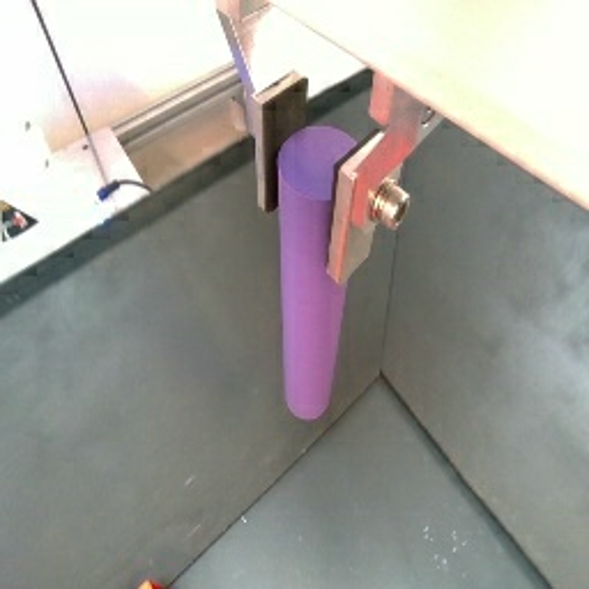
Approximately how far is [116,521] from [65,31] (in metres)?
0.652

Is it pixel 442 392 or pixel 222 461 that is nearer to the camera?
pixel 222 461

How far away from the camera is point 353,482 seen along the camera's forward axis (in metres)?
0.346

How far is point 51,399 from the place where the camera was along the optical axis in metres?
0.263

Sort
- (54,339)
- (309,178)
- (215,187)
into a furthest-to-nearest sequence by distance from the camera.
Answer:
1. (215,187)
2. (54,339)
3. (309,178)

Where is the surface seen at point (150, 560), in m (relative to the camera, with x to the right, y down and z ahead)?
(-0.114, 0.164, 0.297)

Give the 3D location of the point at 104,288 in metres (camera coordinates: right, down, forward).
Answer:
(-0.140, -0.005, 0.274)

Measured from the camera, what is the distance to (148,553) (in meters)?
0.296

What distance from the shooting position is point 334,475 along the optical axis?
350 mm

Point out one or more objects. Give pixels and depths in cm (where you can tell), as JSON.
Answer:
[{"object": "peg", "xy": [311, 277]}, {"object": "table", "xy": [378, 498], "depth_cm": 33.8}]

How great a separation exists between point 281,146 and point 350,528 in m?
0.280

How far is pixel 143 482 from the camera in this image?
0.959 feet

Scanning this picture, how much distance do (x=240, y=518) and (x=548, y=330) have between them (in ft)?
0.981

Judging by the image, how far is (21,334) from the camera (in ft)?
0.833

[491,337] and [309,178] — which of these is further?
[491,337]

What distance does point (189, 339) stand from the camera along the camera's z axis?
0.303 m

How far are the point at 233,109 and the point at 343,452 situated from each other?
27.96 inches

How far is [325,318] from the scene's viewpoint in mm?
181
